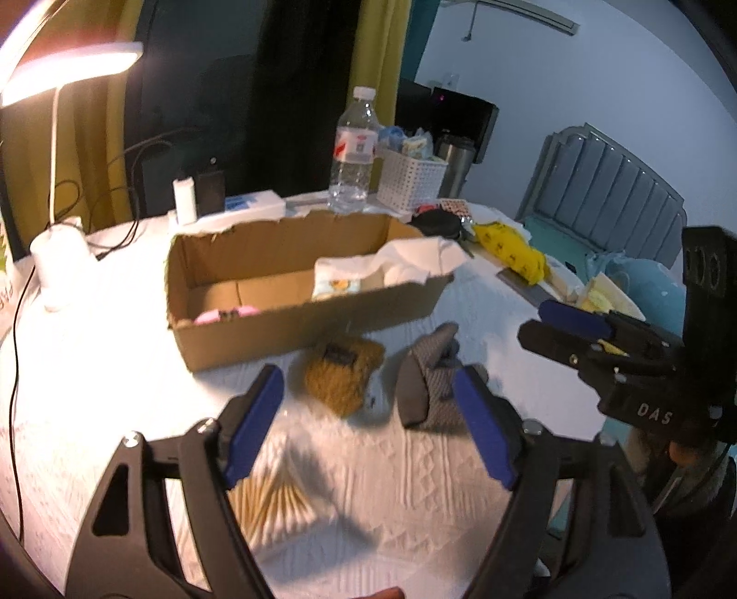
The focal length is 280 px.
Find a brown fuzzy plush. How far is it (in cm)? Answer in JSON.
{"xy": [339, 385], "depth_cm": 19.8}
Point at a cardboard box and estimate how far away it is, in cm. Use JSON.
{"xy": [262, 263], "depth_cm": 29.8}
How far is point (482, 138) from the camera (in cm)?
150.0
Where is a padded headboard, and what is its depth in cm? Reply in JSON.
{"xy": [592, 188], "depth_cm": 145.9}
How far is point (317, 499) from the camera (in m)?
0.14
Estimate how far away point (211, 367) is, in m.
0.20
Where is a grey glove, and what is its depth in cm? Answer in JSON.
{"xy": [423, 394], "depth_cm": 21.4}
